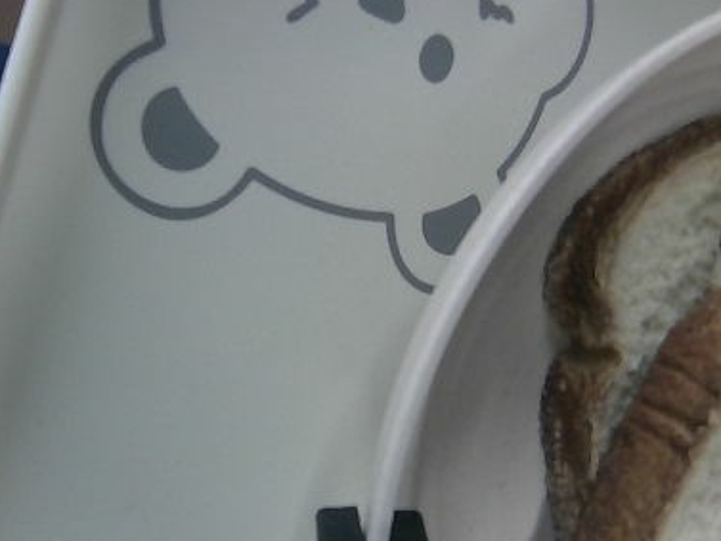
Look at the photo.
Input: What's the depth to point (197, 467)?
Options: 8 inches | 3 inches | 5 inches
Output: 8 inches
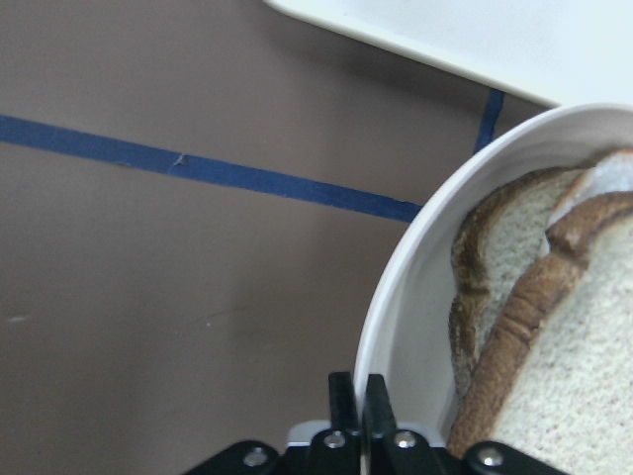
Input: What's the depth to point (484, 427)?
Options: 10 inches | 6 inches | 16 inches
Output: 6 inches
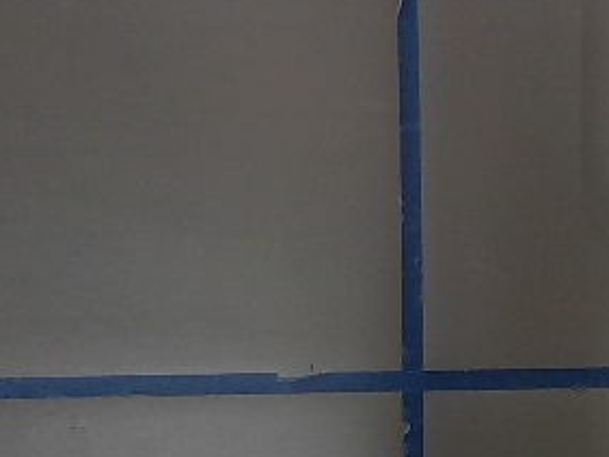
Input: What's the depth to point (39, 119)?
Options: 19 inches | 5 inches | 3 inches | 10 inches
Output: 19 inches
